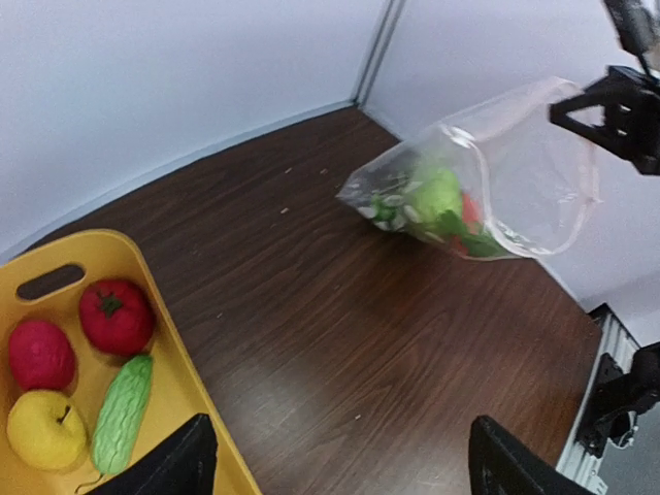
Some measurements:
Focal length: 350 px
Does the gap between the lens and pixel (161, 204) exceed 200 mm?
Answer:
yes
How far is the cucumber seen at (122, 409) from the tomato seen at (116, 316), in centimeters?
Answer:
It comes to 8.8 cm.
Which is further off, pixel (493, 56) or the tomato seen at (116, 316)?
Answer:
Pixel (493, 56) is the farther one.
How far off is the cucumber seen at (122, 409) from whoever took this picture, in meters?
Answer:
Close to 0.252 m.
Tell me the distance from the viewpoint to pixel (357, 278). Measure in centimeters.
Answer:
Looks like 45.5 cm.
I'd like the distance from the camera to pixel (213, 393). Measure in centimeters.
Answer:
About 32.7 cm.
